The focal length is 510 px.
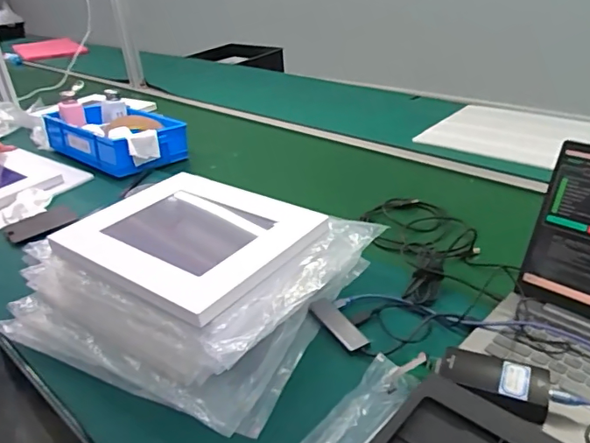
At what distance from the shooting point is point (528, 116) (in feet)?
4.23

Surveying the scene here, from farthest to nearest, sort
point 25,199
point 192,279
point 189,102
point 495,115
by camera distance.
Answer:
point 189,102 > point 495,115 > point 25,199 > point 192,279

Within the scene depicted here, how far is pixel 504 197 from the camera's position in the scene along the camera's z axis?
96.8 centimetres

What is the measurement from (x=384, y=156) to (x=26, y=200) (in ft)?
2.57

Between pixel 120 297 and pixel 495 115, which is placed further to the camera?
pixel 495 115

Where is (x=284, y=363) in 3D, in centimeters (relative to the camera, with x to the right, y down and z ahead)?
(-1.3, 16.8, 59.5)

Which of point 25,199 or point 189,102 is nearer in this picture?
point 25,199

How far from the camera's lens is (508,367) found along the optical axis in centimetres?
51.8

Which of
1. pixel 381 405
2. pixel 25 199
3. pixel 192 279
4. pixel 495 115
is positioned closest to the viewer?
pixel 381 405

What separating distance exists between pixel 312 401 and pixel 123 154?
0.80 meters

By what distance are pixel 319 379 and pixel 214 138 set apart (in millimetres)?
997

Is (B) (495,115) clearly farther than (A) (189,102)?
No

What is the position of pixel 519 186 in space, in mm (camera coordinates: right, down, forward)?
(430, -66, 968)

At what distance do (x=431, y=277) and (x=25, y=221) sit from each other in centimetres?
79.8

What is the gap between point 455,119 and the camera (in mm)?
1298

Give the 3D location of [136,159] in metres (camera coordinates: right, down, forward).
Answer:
(-0.363, -0.142, 1.161)

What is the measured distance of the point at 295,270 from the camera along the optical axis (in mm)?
638

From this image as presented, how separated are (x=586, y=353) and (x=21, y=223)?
38.90 inches

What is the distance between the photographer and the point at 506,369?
0.52 meters

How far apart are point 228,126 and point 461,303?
102.6cm

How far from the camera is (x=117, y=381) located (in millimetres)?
598

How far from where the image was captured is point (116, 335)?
63.4 centimetres

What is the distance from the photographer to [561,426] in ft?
1.59
